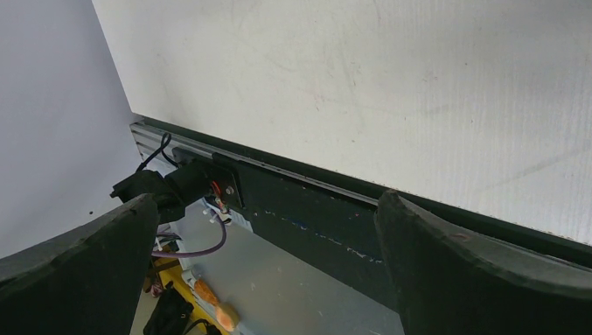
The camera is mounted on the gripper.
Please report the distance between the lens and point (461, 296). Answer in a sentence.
The distance from the camera to point (461, 296) is 3.5 inches.
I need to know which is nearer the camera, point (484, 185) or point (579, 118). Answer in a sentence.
Point (484, 185) and point (579, 118) differ in depth, and the closer of them is point (579, 118).
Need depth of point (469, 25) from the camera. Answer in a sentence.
Relative to the camera, point (469, 25) sits at a depth of 9.8 inches.
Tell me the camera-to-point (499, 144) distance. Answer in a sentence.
Along the camera's viewing axis, point (499, 144) is 10.7 inches out.
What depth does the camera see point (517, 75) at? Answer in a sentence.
From where the picture was taken, point (517, 75) is about 9.6 inches away.
